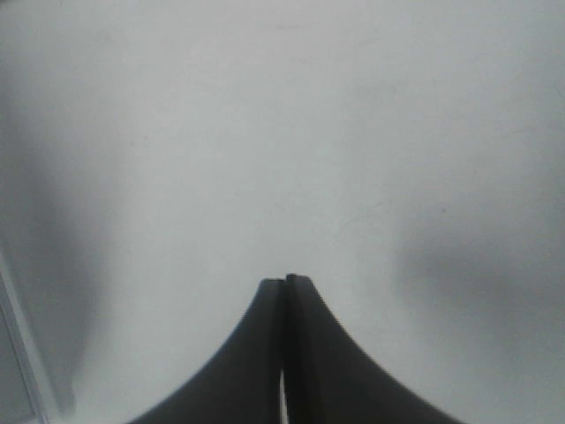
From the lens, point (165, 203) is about 238 mm away.
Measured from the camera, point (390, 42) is 196 mm away.
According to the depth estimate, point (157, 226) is 238 mm from the camera.
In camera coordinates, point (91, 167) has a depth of 267 mm.
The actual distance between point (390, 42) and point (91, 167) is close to 185 mm.
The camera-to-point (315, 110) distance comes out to 207 mm.
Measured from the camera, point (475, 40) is 180 mm away.
